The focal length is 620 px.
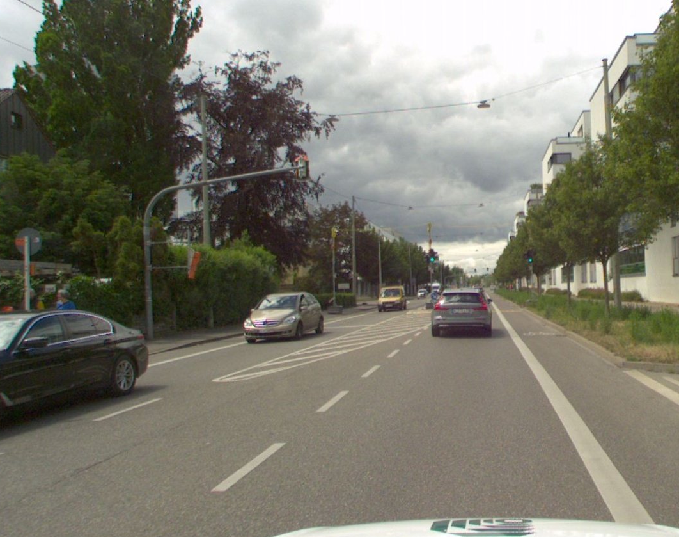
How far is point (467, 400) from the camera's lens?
812 cm

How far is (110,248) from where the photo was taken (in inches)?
1038

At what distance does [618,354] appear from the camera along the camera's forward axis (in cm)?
1132

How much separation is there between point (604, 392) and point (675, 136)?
505cm

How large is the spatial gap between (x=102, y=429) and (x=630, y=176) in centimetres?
899

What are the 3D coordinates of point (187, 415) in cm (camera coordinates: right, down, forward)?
(-180, 184, 842)

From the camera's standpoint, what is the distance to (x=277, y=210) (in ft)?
160

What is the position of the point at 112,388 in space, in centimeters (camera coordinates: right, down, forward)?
(-354, 197, 1119)

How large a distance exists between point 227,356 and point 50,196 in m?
10.7

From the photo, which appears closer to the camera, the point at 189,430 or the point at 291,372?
the point at 189,430

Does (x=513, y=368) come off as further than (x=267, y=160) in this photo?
No

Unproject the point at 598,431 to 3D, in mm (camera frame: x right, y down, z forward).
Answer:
(2752, 1703, 6120)

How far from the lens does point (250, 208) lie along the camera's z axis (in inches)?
2029

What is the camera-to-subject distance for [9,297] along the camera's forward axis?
67.3 feet

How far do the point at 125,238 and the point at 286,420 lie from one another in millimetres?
16634

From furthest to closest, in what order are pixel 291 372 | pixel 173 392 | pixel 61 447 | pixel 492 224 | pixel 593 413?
pixel 492 224
pixel 291 372
pixel 173 392
pixel 61 447
pixel 593 413

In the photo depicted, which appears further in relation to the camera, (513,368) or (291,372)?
(291,372)

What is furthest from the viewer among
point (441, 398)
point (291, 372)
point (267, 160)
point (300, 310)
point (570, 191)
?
point (267, 160)

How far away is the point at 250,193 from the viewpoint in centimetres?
4516

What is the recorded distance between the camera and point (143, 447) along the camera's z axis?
6810mm

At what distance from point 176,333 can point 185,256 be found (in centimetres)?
308

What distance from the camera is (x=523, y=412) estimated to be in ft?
23.5

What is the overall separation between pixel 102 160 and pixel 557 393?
44.2 m
